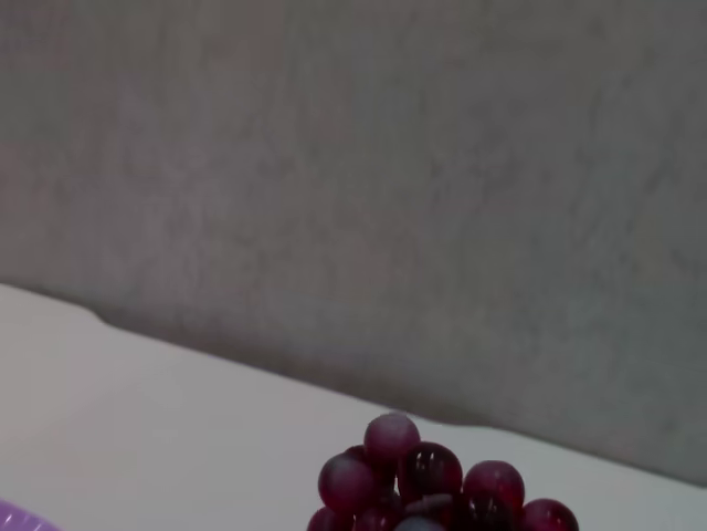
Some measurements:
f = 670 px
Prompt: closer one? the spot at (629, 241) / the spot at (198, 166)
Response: The spot at (629, 241).

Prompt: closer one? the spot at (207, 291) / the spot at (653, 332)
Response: The spot at (653, 332).

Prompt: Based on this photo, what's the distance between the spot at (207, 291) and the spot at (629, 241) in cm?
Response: Approx. 37.0 cm.

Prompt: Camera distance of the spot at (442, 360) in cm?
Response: Approx. 56.3 cm.

